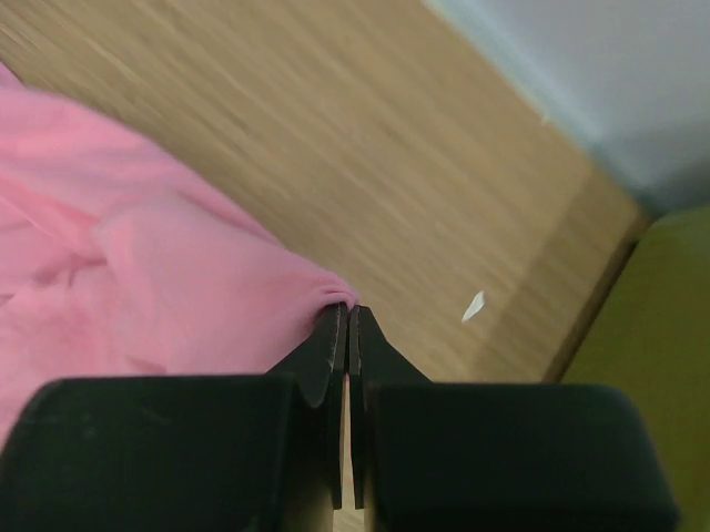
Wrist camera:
Query: Could you estimate how far the point at x=183, y=369 is from the camera? (Unit: mm) Format: JSON
Result: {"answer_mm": 251}
Query: How far is the point at x=272, y=29 from me, looking through this camera? (Unit: mm) Format: JSON
Result: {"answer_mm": 321}
Query: Who is nearer to the camera, the point at x=436, y=48 or the point at x=234, y=136? Format: JSON
Result: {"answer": "point at x=234, y=136"}
Query: Is it the case that the point at x=474, y=324 is closer to the camera than the point at x=640, y=192? Format: JSON
Result: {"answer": true}
